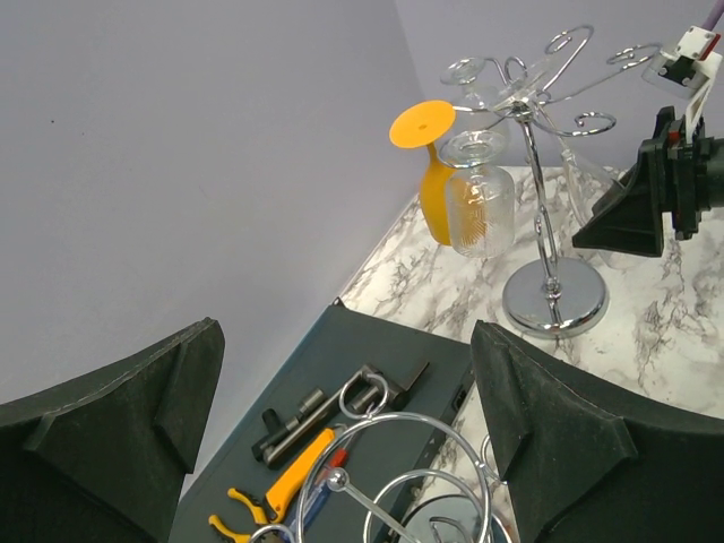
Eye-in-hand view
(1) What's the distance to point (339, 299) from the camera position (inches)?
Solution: 32.1 inches
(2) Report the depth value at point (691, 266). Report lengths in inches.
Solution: 24.3 inches
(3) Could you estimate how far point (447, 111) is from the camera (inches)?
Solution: 18.8 inches
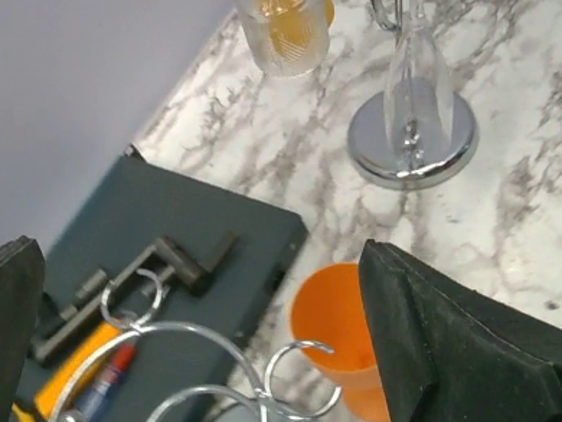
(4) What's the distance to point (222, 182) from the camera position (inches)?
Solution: 28.8 inches
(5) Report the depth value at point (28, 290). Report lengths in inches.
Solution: 5.3 inches
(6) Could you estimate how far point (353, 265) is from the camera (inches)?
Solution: 17.1 inches
